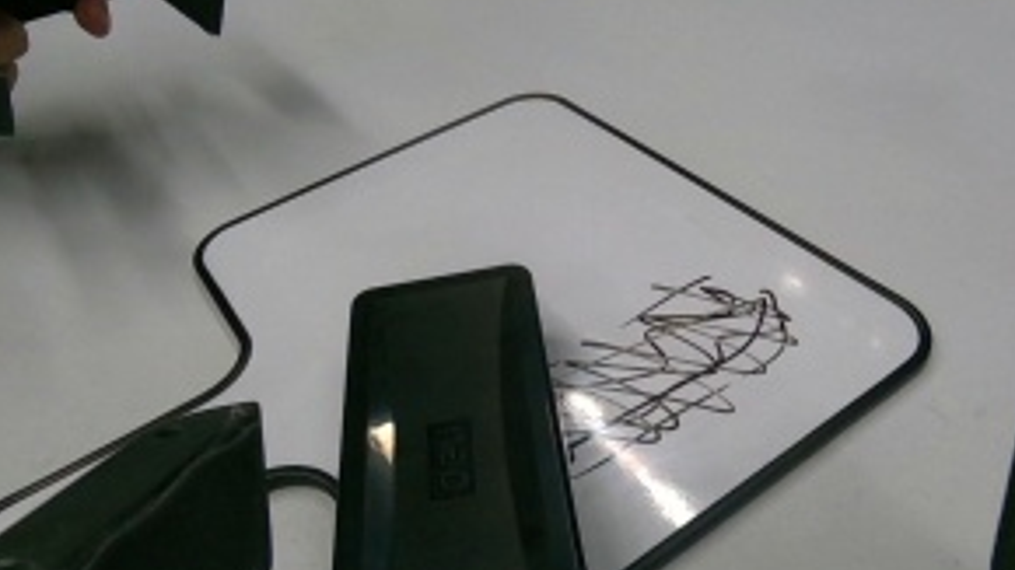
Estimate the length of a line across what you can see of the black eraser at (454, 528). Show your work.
True size ≈ 4.9 cm
Edges: (337, 528), (575, 528)
Size in pixels = 575 - 337 = 238 px
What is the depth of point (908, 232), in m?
0.249
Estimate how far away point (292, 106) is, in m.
0.355
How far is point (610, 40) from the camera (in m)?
0.368
